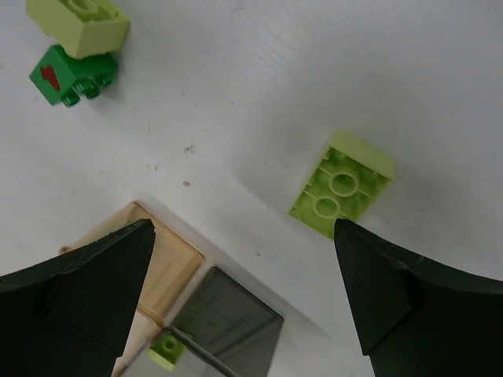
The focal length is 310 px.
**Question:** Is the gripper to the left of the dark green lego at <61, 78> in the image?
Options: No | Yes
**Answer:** No

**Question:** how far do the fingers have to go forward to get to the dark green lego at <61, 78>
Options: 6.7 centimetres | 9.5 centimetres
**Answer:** 6.7 centimetres

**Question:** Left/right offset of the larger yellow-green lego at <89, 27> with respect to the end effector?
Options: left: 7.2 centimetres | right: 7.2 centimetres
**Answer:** left: 7.2 centimetres

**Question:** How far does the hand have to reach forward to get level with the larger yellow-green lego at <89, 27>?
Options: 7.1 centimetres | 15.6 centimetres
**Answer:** 7.1 centimetres

